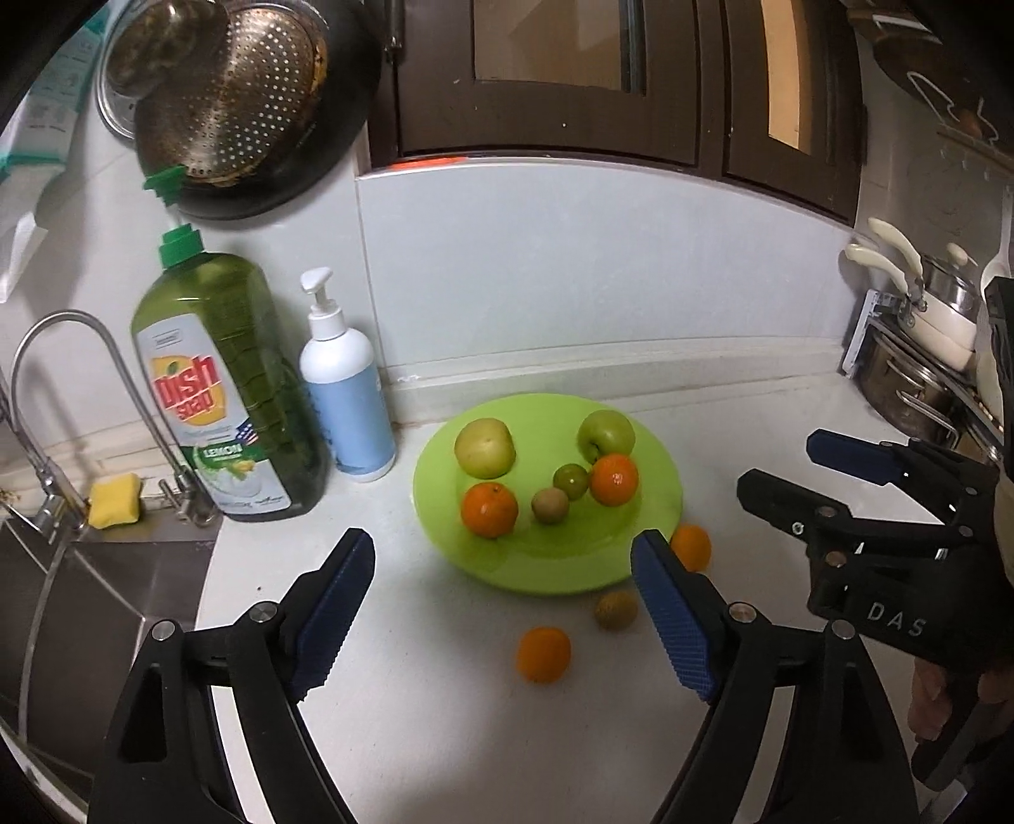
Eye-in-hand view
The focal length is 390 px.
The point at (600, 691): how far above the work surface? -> Its height is 0.0 inches.
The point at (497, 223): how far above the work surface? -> It's 7.6 inches up.
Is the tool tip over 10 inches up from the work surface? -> no
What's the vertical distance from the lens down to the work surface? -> The camera is at 9.7 inches.
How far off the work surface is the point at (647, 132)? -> It's 11.8 inches up.
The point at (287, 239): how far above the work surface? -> It's 8.2 inches up.
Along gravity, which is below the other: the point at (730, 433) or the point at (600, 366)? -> The point at (730, 433) is lower.
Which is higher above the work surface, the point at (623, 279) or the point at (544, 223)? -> It's the point at (544, 223).
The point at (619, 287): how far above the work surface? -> Its height is 5.0 inches.
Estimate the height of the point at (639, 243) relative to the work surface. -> Its height is 6.9 inches.
